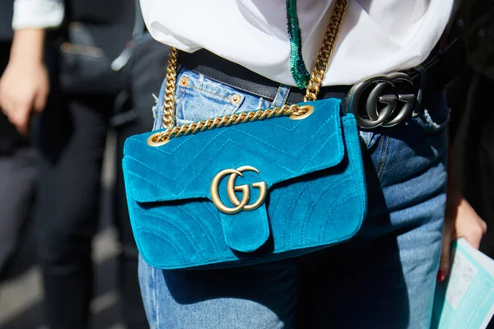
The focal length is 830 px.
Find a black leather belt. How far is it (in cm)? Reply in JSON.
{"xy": [356, 95], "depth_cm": 81.3}
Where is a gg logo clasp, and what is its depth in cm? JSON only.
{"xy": [237, 188], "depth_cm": 79.1}
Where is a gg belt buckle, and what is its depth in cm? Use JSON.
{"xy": [382, 102], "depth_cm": 82.5}
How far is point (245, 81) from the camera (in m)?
0.824
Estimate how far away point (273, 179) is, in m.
0.793
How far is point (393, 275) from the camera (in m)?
0.902
